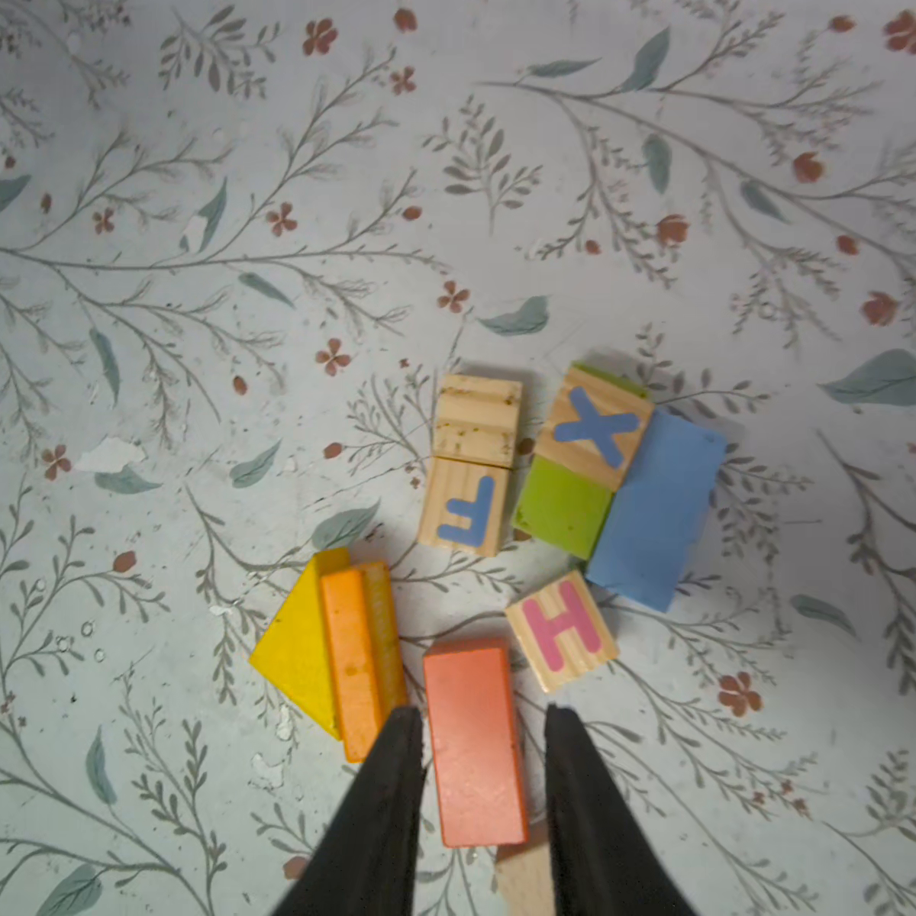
Prompt: Closer to the TCP: the wooden cube near (557, 621) or the tan block near (475, 424)?
Response: wooden cube

Prompt: The green block near (562, 510): how far in front of the fingers, along the direction the hand points? [metres] Leave out the unit.
Response: 0.091

Prompt: So if I just push forward from here, do I pass within 0.034 meters of the blue block near (659, 510)? (Y/N)
Response: N

Prompt: Sideways adjustment for the green block near (562, 510)? [metres] Leave out the unit. Positive means right.
Response: 0.029

Prompt: gripper pushed 0.06 meters where it points... still short of the blue block near (659, 510)? (Y/N)
Response: Y

